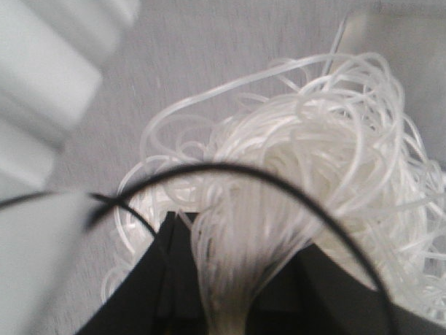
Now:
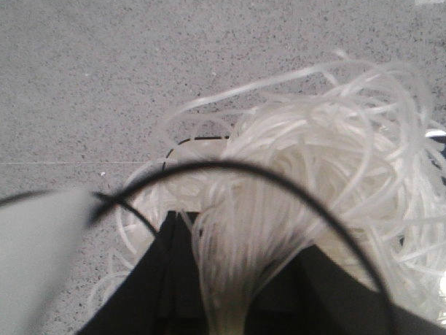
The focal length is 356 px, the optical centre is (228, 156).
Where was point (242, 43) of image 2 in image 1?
out of view
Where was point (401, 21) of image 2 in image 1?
out of view
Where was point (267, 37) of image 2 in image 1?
out of view
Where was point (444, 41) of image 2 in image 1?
out of view
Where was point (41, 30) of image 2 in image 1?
out of view
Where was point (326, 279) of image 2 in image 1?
on the gripper
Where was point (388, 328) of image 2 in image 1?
on the gripper
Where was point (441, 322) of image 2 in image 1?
out of view
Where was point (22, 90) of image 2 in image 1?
out of view
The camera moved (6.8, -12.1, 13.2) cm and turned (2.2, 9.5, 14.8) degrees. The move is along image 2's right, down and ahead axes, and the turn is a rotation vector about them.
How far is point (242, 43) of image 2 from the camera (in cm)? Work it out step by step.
Match in image 1: out of view, so can't triangulate
Depth ≈ 30.1 cm
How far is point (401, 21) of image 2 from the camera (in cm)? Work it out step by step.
Match in image 1: out of view, so can't triangulate
Depth ≈ 26.1 cm
